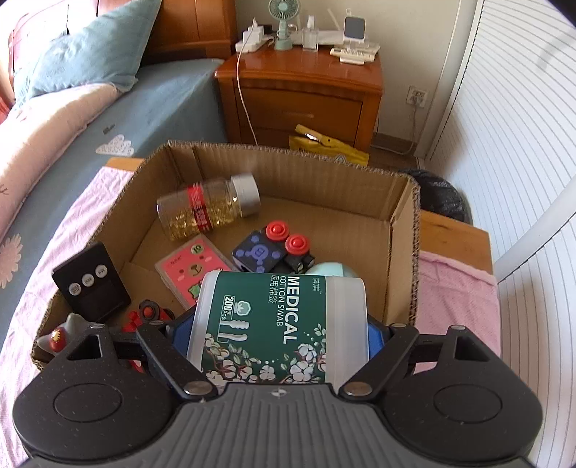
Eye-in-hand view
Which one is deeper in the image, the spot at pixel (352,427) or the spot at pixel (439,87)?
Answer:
spot at pixel (439,87)
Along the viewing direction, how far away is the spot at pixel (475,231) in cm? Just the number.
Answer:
28.1
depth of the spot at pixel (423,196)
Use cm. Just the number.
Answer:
77.2
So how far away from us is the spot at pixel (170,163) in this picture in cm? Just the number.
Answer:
27.1
